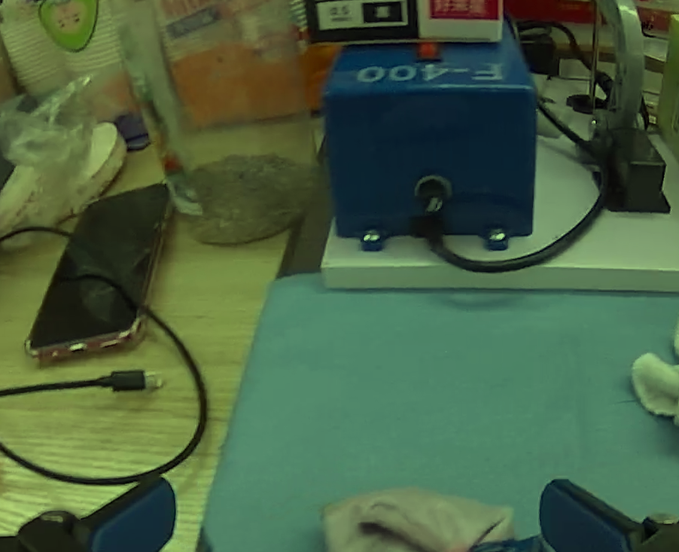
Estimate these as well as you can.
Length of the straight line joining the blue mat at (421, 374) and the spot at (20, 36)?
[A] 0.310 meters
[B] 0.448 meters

B

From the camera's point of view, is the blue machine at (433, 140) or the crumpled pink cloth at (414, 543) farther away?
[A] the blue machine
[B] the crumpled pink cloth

A

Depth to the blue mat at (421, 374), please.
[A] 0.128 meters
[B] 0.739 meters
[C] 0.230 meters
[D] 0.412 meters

C

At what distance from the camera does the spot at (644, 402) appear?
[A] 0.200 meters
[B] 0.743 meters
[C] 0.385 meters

A

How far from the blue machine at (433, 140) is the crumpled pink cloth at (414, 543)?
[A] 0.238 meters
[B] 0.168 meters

B

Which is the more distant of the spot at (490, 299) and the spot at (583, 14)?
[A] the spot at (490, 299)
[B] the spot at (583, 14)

B

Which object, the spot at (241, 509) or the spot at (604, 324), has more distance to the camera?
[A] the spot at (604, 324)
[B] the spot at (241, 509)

A

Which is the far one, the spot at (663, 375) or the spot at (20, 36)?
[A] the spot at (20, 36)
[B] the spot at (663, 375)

A

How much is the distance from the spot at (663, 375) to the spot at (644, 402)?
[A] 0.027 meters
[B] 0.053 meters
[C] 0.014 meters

C

